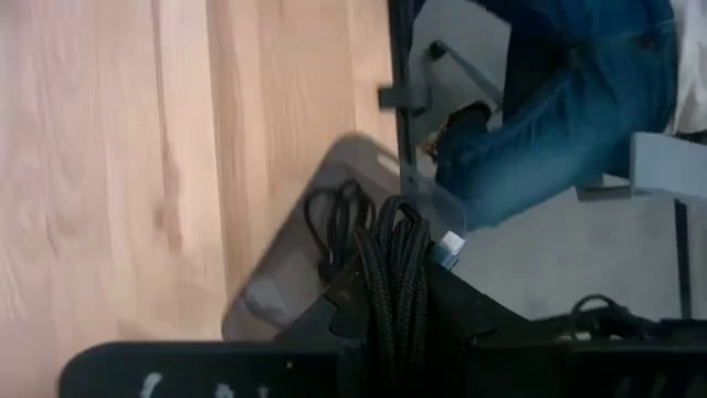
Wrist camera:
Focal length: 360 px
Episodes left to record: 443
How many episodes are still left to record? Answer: 443 episodes
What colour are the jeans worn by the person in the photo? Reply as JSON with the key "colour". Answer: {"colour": "blue"}
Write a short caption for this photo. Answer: Gripper with bundled cable above a tray
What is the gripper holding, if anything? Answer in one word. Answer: Cable
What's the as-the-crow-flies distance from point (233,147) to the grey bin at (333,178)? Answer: 4.0 inches
